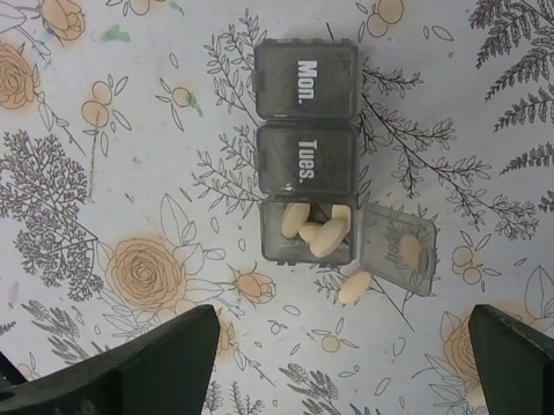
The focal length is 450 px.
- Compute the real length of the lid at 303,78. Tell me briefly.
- Somewhere around 3.9 centimeters.
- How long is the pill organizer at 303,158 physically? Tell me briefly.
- About 3.9 centimeters.
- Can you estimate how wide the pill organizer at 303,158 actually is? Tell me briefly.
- I'd put it at 2.7 centimeters.
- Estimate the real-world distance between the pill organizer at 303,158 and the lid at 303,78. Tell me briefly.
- Somewhere around 2.9 centimeters.
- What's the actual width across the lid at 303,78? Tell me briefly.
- That'd be about 2.6 centimeters.
